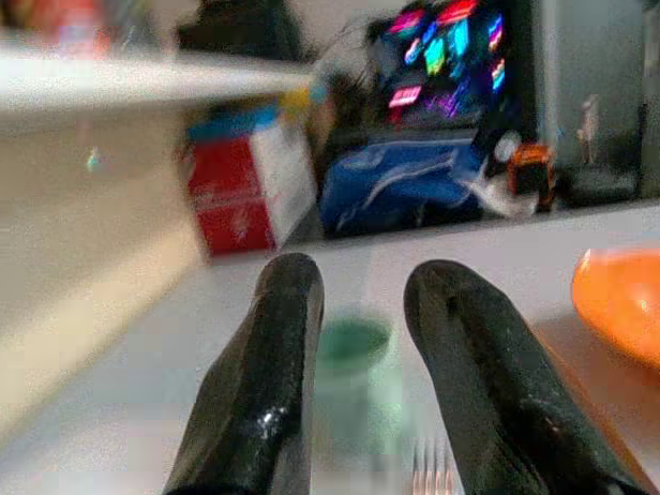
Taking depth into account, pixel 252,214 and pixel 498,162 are 522 millimeters apart.
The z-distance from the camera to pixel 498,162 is 903 millimeters.
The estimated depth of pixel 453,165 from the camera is 747 millimeters.
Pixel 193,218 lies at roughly 821 millimeters from the camera.
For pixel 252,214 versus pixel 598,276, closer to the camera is pixel 598,276.
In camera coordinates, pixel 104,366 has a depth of 507 millimeters.
